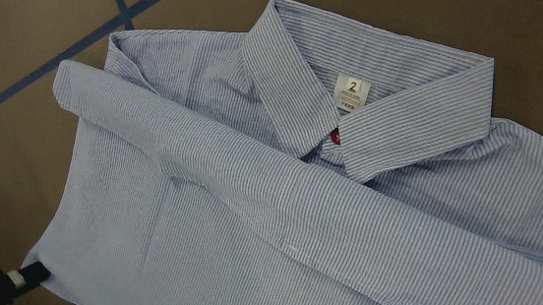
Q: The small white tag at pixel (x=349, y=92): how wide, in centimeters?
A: 2.3
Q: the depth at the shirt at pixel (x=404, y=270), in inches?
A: 11.2
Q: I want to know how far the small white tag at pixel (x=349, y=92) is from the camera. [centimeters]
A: 31.5
